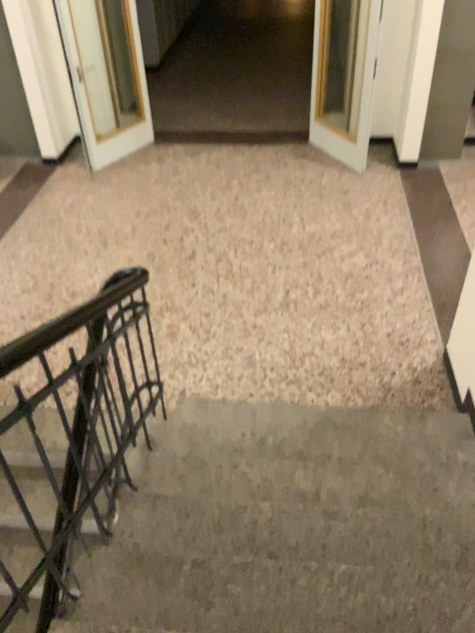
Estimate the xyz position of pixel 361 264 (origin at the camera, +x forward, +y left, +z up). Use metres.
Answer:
(4.46, -0.96, 0.40)

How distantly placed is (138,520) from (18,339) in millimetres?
848

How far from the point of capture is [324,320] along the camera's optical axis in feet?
13.0

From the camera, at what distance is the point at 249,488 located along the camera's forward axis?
2.41 metres

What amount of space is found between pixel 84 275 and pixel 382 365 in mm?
2346

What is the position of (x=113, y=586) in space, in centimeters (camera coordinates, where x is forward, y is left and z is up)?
(183, 39, -85)

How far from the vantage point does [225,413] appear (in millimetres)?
3118

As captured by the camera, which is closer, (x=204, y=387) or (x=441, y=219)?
(x=204, y=387)

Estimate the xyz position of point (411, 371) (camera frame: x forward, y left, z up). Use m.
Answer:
(3.56, -1.08, -0.34)

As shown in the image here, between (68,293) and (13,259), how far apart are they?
0.73m

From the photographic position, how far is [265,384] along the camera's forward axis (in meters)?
3.51

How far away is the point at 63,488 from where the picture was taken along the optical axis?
2.27m

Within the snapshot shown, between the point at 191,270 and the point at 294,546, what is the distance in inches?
110

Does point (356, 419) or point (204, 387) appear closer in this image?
point (356, 419)

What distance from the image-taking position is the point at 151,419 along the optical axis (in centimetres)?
299

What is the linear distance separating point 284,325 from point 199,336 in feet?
1.93

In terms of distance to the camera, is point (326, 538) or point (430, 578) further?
point (326, 538)

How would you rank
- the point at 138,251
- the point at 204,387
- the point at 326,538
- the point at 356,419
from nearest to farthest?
the point at 326,538
the point at 356,419
the point at 204,387
the point at 138,251

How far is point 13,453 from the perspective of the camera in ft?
10.8

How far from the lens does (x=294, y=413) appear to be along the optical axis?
3132 millimetres

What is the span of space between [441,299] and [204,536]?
8.87 ft

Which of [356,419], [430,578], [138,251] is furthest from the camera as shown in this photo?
[138,251]

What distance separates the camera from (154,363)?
8.22 ft
